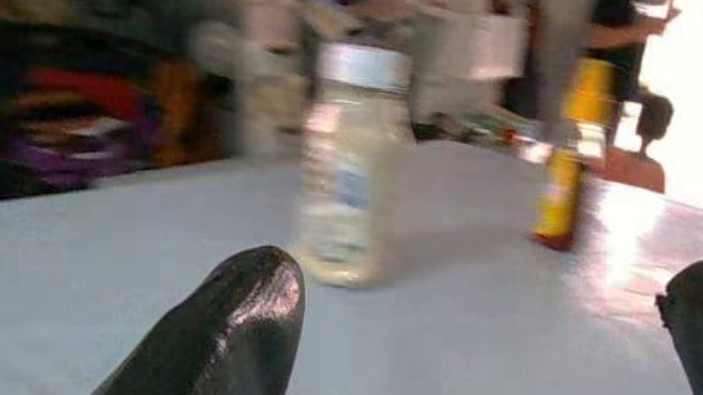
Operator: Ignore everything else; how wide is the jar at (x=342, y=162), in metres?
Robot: 0.053 metres
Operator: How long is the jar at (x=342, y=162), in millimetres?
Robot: 140 millimetres
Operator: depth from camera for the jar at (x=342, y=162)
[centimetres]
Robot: 33.8 centimetres
